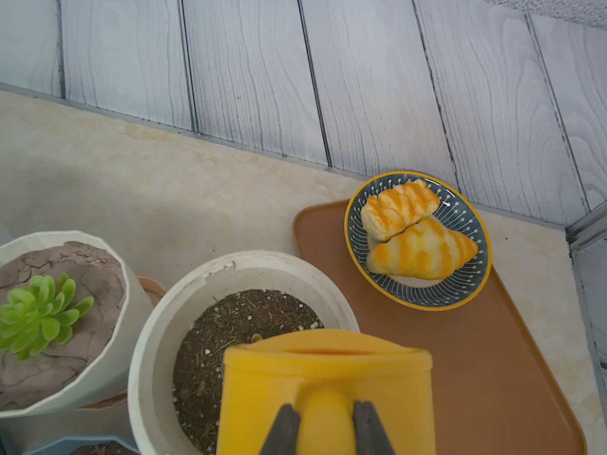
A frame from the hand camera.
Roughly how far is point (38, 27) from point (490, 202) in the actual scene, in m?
Close to 0.719 m.
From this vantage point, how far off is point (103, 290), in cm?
Its depth is about 27.3 cm.
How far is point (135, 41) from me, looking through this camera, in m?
Its depth is about 0.449 m.
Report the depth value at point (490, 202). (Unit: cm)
The depth is 46.5 cm.
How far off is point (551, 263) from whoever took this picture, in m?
0.444 m from the camera.
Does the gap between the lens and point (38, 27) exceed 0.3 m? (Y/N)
Y
